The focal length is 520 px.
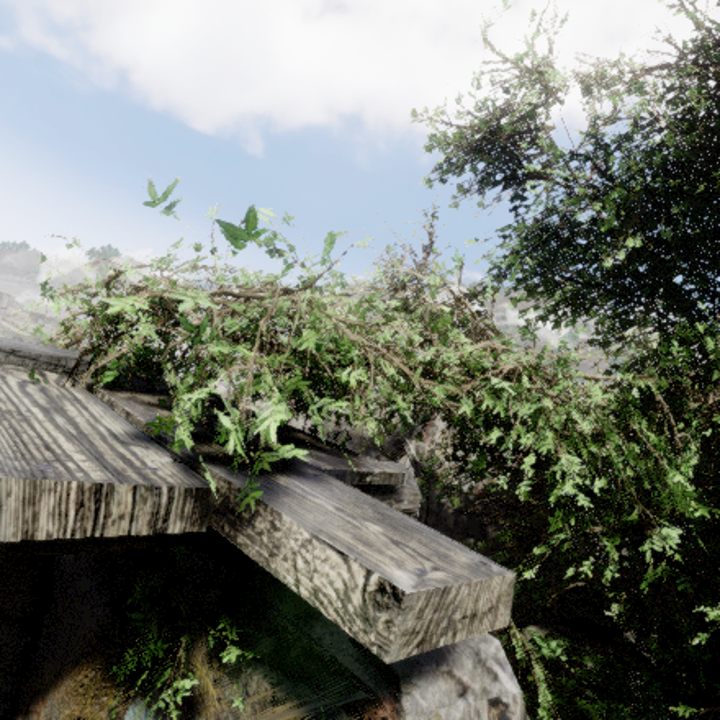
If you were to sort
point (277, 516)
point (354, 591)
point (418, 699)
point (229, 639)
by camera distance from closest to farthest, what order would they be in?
point (354, 591), point (277, 516), point (418, 699), point (229, 639)

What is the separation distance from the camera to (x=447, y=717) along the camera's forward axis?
5.70 feet

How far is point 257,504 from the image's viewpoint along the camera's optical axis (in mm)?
1386

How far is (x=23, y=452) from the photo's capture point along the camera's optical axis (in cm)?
122

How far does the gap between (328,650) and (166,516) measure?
943 mm

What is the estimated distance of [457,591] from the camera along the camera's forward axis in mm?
1212

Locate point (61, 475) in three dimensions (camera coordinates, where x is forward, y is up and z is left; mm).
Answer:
(1167, -274, 701)

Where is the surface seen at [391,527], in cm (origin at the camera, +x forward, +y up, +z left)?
(151, -49, -9)

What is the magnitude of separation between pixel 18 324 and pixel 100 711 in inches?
165

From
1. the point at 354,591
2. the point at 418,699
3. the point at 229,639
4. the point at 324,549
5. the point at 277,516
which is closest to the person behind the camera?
the point at 354,591

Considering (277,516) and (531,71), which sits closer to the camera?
(277,516)

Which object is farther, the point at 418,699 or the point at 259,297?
the point at 259,297

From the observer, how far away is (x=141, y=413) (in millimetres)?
2058

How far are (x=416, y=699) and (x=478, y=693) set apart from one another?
0.22 m

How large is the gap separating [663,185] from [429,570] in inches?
175

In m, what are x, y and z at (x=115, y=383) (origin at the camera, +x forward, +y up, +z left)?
(2.58, -0.13, 1.25)

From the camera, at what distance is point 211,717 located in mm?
2057

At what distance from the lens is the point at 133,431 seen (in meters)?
1.76

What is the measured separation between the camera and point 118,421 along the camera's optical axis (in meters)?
1.83

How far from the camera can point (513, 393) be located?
3.32 metres

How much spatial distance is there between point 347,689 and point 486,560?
76cm

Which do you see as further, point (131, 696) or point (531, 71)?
point (531, 71)

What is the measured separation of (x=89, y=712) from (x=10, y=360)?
5.19ft
